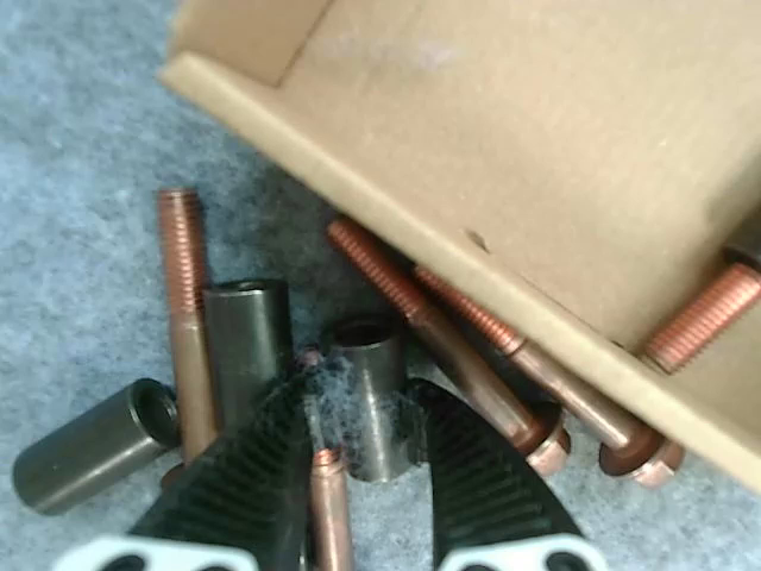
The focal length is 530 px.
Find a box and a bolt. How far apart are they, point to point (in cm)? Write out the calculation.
Box: pixel (553, 151), depth ≈ 11.5 cm
Bolt: pixel (538, 433), depth ≈ 11.9 cm
Gap across the image ≈ 6.1 cm
Depth gap = 11.9 - 11.5 = 0.4 cm
Straight-line distance = √(gap across the image² + depth gap²) = √(6.1² + 0.4²) = 6.1 cm
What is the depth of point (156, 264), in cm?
12.0
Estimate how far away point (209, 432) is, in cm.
11.7
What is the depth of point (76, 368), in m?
0.13
